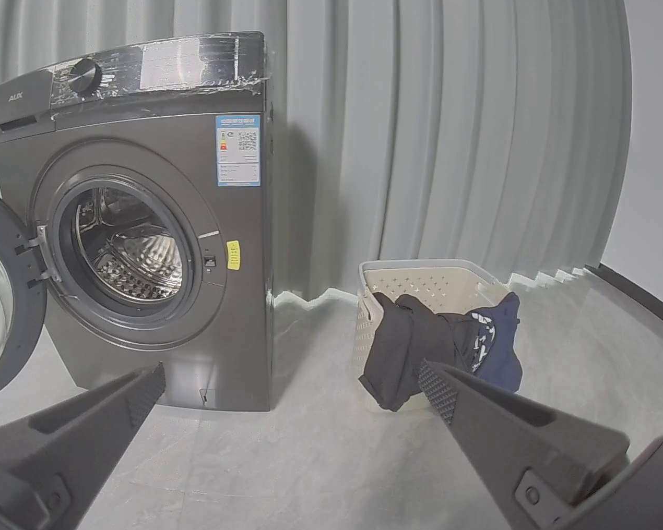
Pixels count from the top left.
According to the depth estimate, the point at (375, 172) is 96.3 cm from the camera.
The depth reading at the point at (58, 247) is 38.0 cm.
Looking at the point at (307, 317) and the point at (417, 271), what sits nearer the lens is the point at (417, 271).
